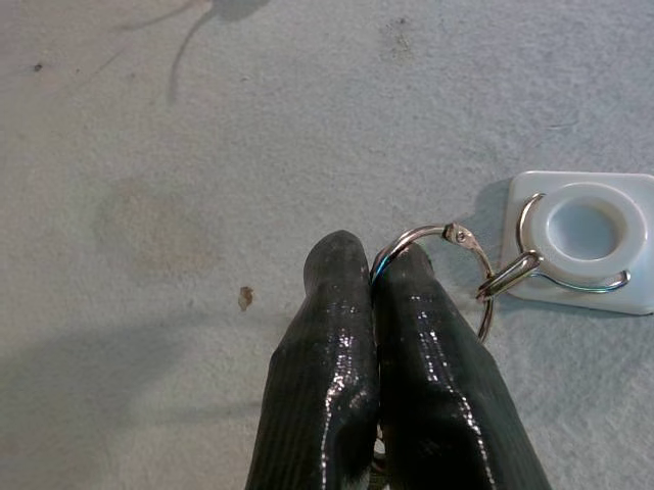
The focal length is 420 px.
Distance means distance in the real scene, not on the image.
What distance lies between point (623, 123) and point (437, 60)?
0.071 m

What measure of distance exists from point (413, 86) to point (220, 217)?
100 mm

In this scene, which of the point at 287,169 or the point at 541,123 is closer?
the point at 541,123

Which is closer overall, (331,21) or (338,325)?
(338,325)

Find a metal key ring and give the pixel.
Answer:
(441, 242)

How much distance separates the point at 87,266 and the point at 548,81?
0.218m

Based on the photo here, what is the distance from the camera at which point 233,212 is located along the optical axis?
0.602ft

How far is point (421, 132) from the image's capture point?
16.2 cm

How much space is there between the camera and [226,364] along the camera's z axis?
16.1 centimetres

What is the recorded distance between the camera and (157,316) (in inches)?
7.08

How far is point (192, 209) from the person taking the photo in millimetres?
192

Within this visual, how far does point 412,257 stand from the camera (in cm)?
8.6

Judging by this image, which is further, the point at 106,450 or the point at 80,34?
the point at 80,34

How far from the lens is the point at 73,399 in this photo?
0.181m

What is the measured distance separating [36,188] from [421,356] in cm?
25.8

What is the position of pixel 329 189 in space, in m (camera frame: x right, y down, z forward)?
(0.001, -0.020, 0.169)

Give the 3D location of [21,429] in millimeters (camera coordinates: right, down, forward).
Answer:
(-136, 85, 185)

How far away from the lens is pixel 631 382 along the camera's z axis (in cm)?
11.4
